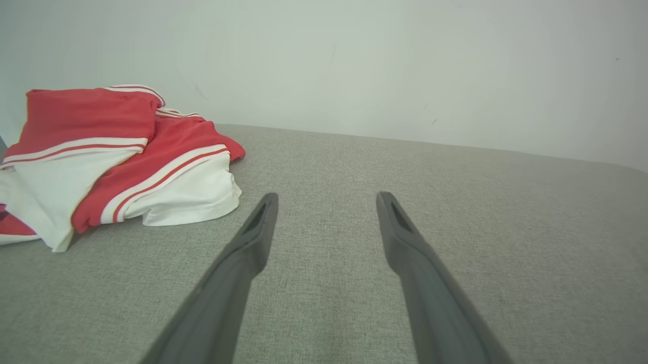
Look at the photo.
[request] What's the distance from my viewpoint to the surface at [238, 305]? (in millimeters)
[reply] 71
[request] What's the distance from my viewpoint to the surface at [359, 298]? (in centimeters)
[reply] 19.4
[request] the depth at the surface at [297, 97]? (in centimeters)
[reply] 61.3
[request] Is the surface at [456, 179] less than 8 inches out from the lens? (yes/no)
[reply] No
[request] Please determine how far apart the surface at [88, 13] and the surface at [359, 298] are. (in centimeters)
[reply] 84.1
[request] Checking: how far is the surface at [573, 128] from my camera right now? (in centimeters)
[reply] 60.2
